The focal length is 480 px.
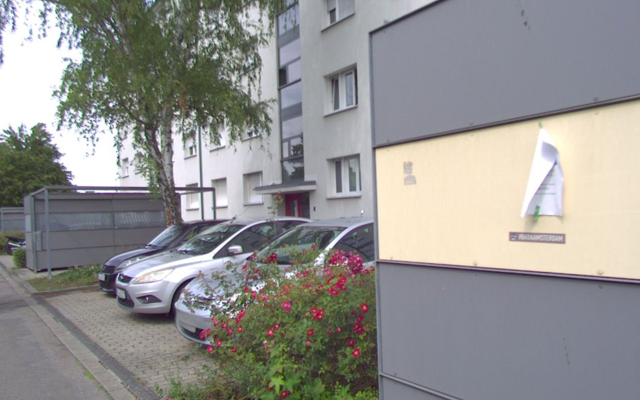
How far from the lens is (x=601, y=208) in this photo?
150 centimetres

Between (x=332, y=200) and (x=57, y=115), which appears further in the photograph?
(x=332, y=200)

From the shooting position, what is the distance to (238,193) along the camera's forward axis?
21.4 meters

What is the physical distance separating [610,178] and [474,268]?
2463mm

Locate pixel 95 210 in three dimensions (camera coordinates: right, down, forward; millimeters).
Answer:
(-7110, 312, 15152)

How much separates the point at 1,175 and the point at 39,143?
3.98m

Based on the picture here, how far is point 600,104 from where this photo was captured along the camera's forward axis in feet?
4.88

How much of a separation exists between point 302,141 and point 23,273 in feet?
35.4

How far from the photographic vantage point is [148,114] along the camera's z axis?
11.2m

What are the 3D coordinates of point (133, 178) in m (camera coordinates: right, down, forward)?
(-13.26, -1.48, 34.16)

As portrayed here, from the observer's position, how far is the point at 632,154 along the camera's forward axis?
4.68 ft

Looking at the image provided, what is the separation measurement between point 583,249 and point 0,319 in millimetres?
8672

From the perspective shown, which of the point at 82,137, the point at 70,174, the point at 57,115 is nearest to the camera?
the point at 57,115

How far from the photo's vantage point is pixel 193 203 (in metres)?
26.2

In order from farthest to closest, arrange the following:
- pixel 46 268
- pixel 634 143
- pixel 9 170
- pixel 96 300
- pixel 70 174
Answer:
pixel 70 174, pixel 9 170, pixel 46 268, pixel 96 300, pixel 634 143

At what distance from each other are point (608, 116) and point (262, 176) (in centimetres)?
1841

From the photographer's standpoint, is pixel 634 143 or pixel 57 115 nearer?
pixel 634 143

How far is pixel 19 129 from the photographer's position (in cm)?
3190

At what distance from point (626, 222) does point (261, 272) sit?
13.5ft

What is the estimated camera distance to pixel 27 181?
103ft

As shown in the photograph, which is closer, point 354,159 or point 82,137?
point 82,137

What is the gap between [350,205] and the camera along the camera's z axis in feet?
50.0

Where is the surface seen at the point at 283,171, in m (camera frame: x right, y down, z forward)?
(-1.41, -1.06, 18.72)
